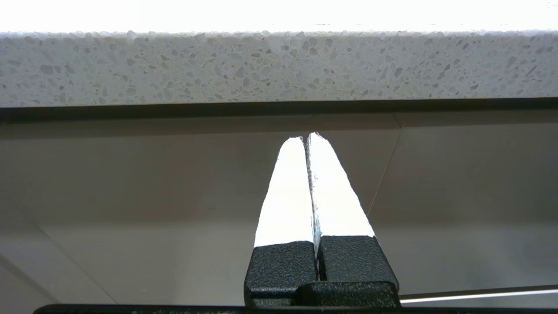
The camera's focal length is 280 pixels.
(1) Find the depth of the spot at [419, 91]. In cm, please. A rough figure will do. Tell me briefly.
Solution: Close to 16 cm.
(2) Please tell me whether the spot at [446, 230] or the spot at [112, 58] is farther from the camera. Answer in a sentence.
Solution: The spot at [446, 230] is farther.
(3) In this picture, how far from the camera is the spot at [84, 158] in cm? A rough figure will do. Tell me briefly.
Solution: 18 cm, roughly.
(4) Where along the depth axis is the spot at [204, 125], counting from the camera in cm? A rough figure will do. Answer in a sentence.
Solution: It's 17 cm away.
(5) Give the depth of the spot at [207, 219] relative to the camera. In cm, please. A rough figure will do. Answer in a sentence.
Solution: I'd say 23 cm.
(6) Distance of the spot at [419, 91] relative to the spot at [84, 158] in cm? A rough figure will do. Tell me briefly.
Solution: Approximately 21 cm.
